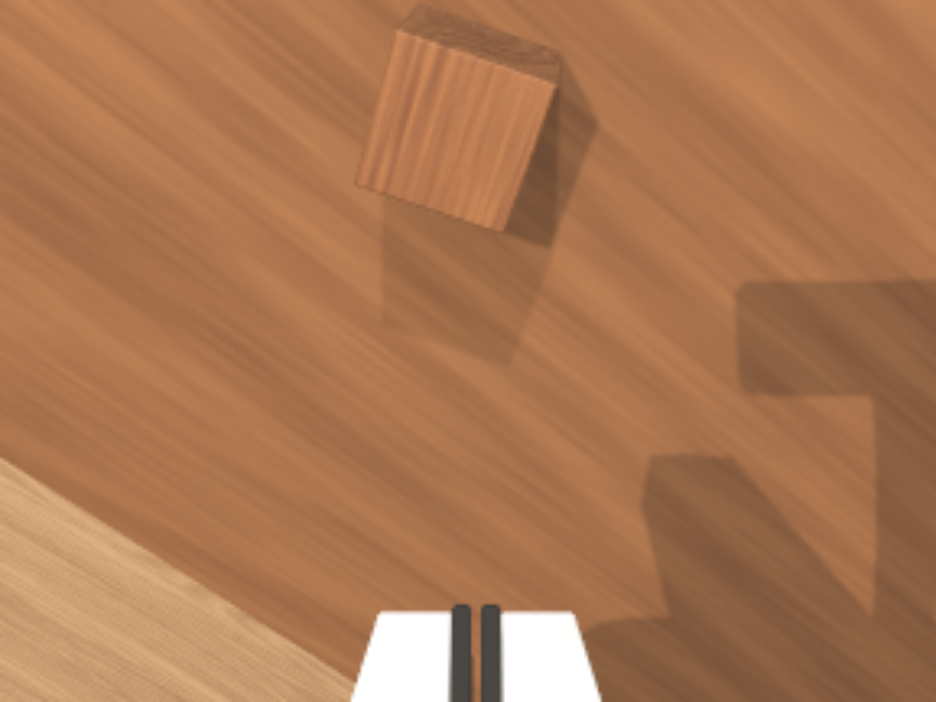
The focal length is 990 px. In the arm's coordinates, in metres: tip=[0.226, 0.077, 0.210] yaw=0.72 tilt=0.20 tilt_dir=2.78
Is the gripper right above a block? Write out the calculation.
Block: at (456, 118)
Going straight down, the gripper lands at: (532, 212)
Offset right in the picture ≈ -0.014 m
Offset up in the picture ≈ 0.030 m
Picture right, in the arm's axes = (cos(yaw), sin(yaw)) = (cos(0.72), sin(0.72)) = (0.752, 0.659)
Picture up, in the arm's axes = (-sin(yaw), cos(yaw)) = (-0.659, 0.752)
Move = offset right * picture right + offset up * picture up = -0.014 * (0.752, 0.659) + 0.030 * (-0.659, 0.752) = (-0.030, 0.013) m
Goal = tip + move = (0.226, 0.077) + (-0.030, 0.013) = (0.196, 0.090) m
Length of the move = sqrt((-0.030)^2 + 0.013^2) = 0.033 m
Lined up (within 0.02 m)? 0.033 >= 0.02, so no
